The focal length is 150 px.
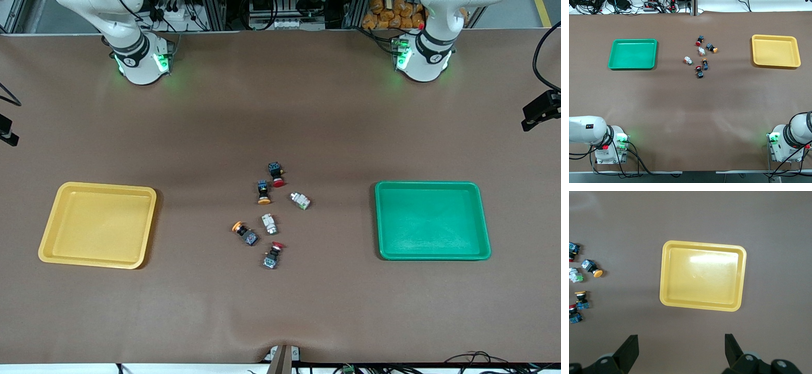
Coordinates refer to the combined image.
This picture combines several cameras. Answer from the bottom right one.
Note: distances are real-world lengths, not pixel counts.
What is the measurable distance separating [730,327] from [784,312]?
0.228 m

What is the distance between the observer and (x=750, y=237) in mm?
588

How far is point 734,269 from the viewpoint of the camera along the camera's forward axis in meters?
0.603

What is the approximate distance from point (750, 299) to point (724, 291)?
4.50 inches

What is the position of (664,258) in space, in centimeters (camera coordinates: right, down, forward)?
(-10.8, -9.6, 59.1)

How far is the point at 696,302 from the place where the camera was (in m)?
0.620

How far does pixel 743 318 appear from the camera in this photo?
2.028ft

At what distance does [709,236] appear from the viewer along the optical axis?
59.6 centimetres

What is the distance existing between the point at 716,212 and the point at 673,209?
174mm

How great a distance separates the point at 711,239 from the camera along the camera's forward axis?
1.959 feet

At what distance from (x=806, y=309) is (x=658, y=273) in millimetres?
634

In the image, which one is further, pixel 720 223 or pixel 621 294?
pixel 621 294

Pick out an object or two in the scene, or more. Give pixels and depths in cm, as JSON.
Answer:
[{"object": "yellow tray", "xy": [702, 276], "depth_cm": 61.3}]

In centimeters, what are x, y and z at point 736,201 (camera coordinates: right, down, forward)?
(17.9, -32.3, 57.8)

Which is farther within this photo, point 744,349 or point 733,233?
point 744,349

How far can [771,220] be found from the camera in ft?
1.896

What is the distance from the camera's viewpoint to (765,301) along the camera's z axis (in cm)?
60.7
